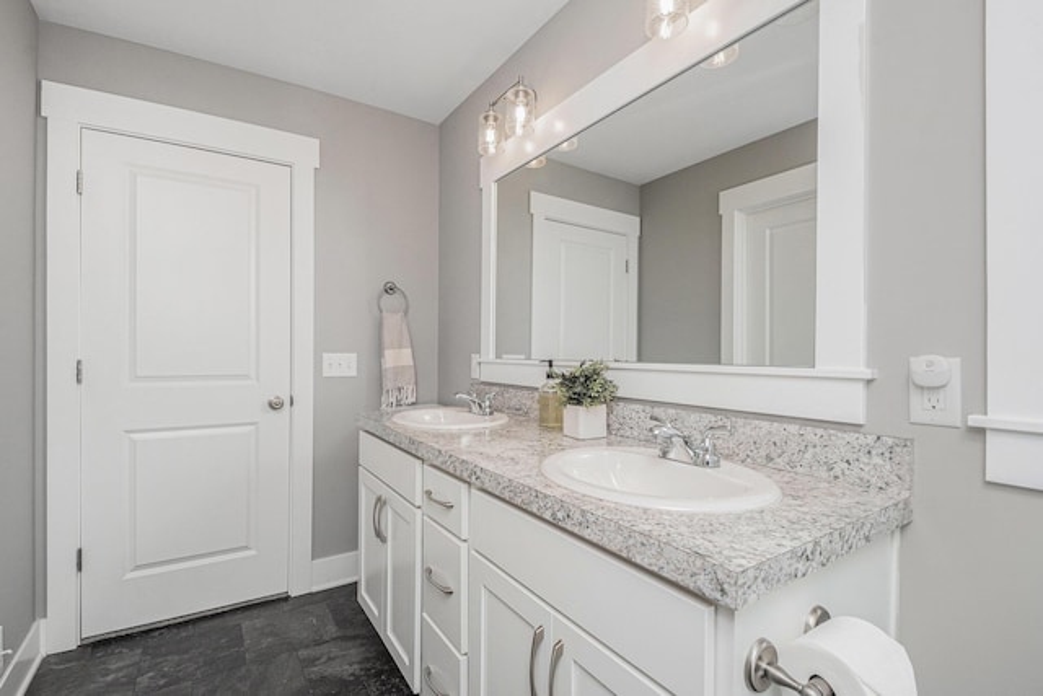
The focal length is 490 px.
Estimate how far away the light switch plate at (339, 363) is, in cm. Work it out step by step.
Edge pixels: (321, 365), (357, 365)
Physical size ≈ 16.9 cm
Size in the image = 357 − 321 = 36 px
Depth = focal length × physical size ÷ size in the image = 490 × 16.9 ÷ 36 = 230.0 cm
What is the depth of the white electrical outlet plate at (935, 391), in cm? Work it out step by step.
Edge pixels: (935, 354), (935, 426)
Physical size ≈ 12.1 cm
Size in the image = 426 − 354 = 72 px
Depth = focal length × physical size ÷ size in the image = 490 × 12.1 ÷ 72 = 82.3 cm
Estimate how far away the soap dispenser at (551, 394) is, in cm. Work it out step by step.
Edge pixels: (547, 360), (551, 429)
Physical size ≈ 23.0 cm
Size in the image = √((551 − 547)² + (429 − 360)²) = 69 px
Depth = focal length × physical size ÷ size in the image = 490 × 23.0 ÷ 69 = 163.3 cm
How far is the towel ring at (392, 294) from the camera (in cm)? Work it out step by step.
Edge pixels: (393, 281), (393, 311)
Physical size ≈ 15.2 cm
Size in the image = 311 − 281 = 30 px
Depth = focal length × physical size ÷ size in the image = 490 × 15.2 ÷ 30 = 248.3 cm
